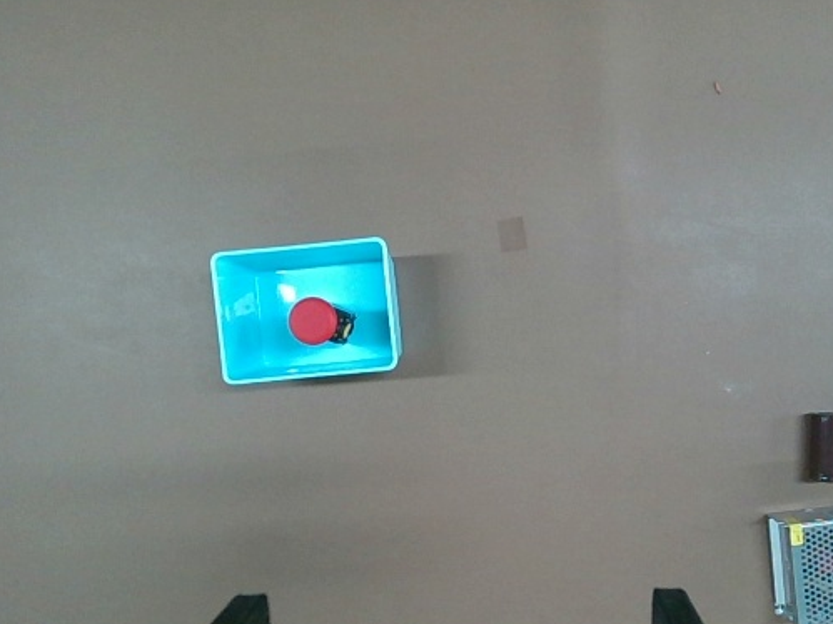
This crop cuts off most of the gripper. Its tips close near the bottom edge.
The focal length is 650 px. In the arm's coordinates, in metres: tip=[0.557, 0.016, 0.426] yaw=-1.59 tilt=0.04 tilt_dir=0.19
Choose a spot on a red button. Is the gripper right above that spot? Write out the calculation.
Red button: pixel (313, 317)
Spot straight below the gripper: (500, 407)
Gap right in the image ≈ -0.149 m
Gap up in the image ≈ 0.085 m
Image right, in the arm's axes = (cos(yaw), sin(yaw)) = (cos(-1.59), sin(-1.59)) = (-0.019, -1.000)
Image up, in the arm's axes = (-sin(yaw), cos(yaw)) = (1.000, -0.019)
Move = gap right × image right + gap up × image up = -0.149 × (-0.019, -1.000) + 0.085 × (1.000, -0.019) = (0.088, 0.147) m
Target = tip + move = (0.557, 0.016) + (0.088, 0.147) = (0.645, 0.163) m
Length of the move = √(0.088² + 0.147²) = 0.171 m
Lined up (within 0.02 m)? 0.171 ≥ 0.02, so no
